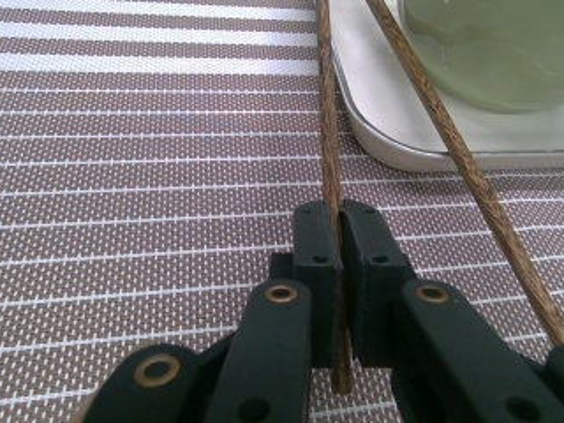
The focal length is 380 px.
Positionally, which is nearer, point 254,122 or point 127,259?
point 127,259

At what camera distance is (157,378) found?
2.21 inches

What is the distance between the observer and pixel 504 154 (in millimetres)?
139

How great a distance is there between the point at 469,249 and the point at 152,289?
4.26 inches

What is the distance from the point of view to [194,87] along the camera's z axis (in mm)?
166

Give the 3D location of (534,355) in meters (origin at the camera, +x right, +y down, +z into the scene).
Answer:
(0.067, 0.038, 0.098)

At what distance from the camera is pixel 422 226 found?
0.452 feet

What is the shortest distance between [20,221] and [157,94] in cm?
7.1

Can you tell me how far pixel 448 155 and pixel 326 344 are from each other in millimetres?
88

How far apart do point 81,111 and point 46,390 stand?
3.98 inches

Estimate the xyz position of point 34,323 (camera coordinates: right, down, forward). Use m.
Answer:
(-0.068, 0.031, 0.107)

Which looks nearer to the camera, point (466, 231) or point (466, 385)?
point (466, 385)

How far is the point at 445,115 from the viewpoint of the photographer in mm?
135

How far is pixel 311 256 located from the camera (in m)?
0.08

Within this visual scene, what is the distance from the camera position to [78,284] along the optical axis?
0.12 metres

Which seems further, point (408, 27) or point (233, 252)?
point (408, 27)

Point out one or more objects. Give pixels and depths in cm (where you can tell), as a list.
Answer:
- white square tray (485, 145)
- green bowl (529, 44): 12.8 cm
- brown wooden chopstick (330, 133)
- striped placemat (97, 177): 13.6 cm

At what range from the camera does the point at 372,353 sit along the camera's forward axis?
0.256 ft
